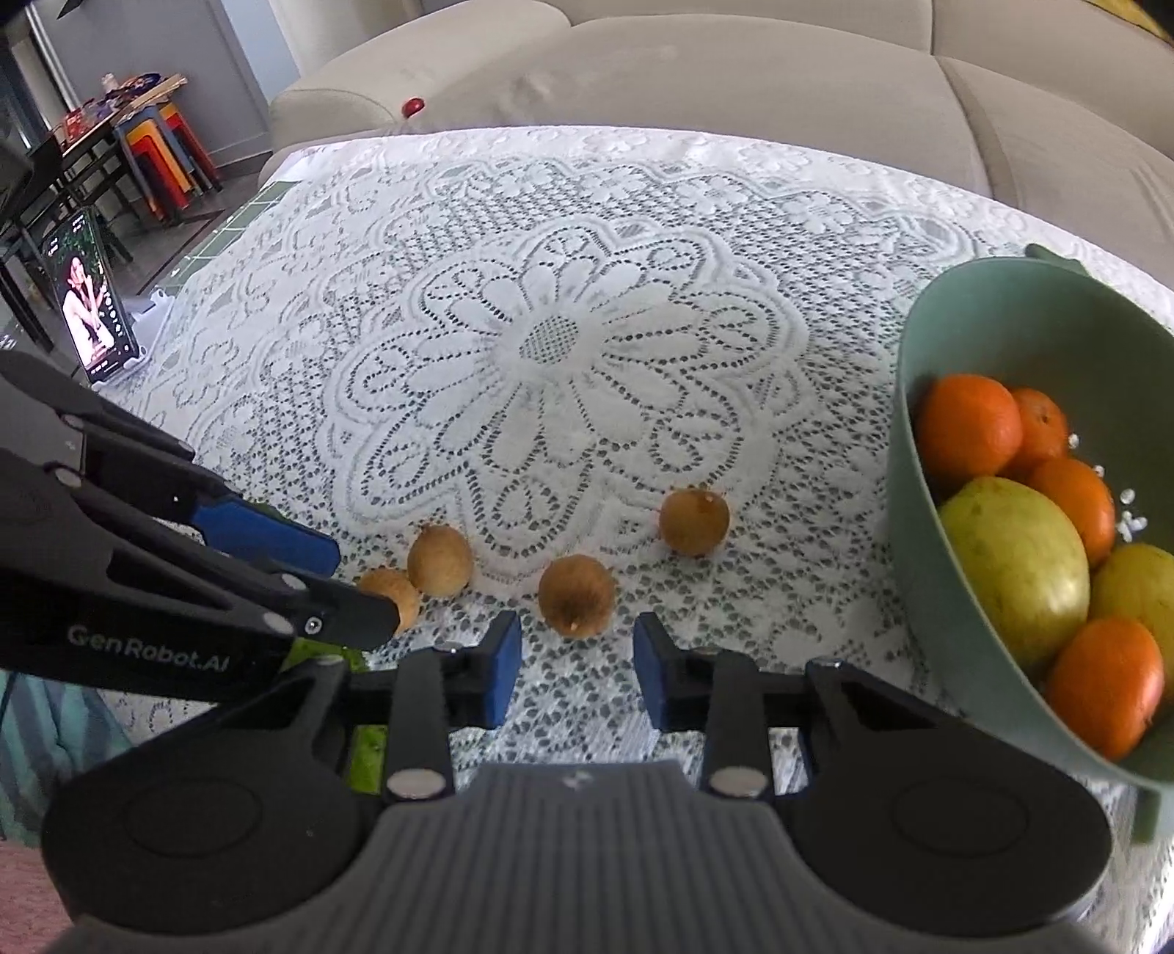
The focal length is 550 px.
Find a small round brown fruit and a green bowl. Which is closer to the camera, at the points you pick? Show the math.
Small round brown fruit: pixel (577, 591), depth ~ 18.7 cm
Green bowl: pixel (1029, 323), depth ~ 16.5 cm
Depths: 16.5 < 18.7
Closer: green bowl
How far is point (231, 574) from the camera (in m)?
0.103
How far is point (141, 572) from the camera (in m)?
0.078
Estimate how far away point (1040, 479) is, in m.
0.152
